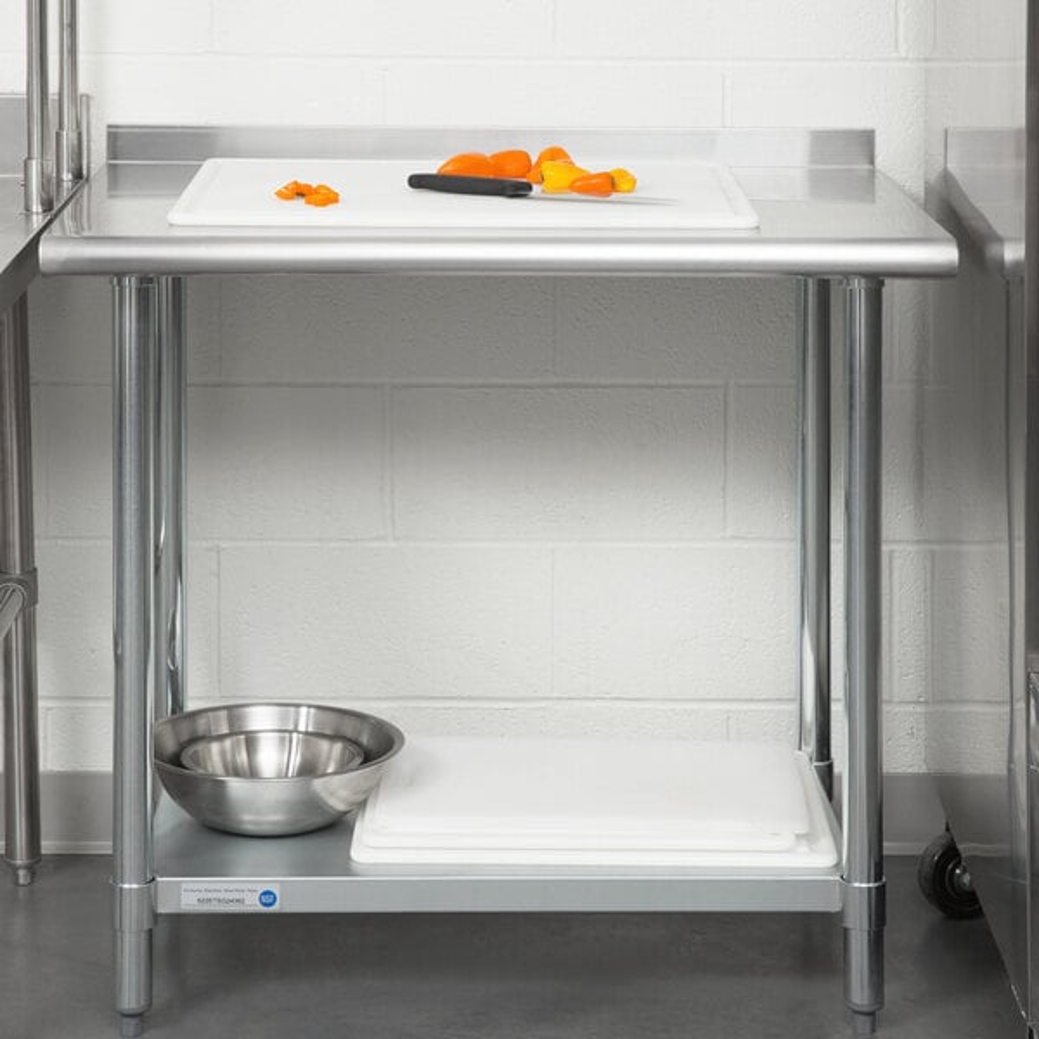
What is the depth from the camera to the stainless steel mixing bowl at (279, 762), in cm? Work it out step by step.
Edges: (153, 748), (403, 748)
Physical size parallel to the image plane: about 28.3 cm
Apparent size = 403 - 153 = 250 px
Focal length: about 3330 px
Depth = focal length * physical size / apparent size = 3330 * 28.3 / 250 = 377.0 cm
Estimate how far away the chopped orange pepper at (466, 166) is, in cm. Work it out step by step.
Edges: (437, 168), (495, 171)
Physical size parallel to the image plane: about 6.6 cm
Apparent size = sqrt((495 - 437)^2 + (171 - 168)^2) = 58 px
Depth = focal length * physical size / apparent size = 3330 * 6.6 / 58 = 378.9 cm
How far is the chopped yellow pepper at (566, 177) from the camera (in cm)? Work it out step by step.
Edges: (540, 172), (588, 172)
Physical size parallel to the image plane: about 5.3 cm
Apparent size = 588 - 540 = 48 px
Depth = focal length * physical size / apparent size = 3330 * 5.3 / 48 = 367.7 cm
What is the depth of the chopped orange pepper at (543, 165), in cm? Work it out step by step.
Edges: (528, 172), (575, 172)
Physical size parallel to the image plane: about 5.6 cm
Apparent size = 575 - 528 = 47 px
Depth = focal length * physical size / apparent size = 3330 * 5.6 / 47 = 396.8 cm
